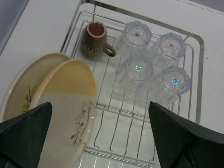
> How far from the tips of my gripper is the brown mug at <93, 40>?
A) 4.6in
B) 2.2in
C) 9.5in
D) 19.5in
C
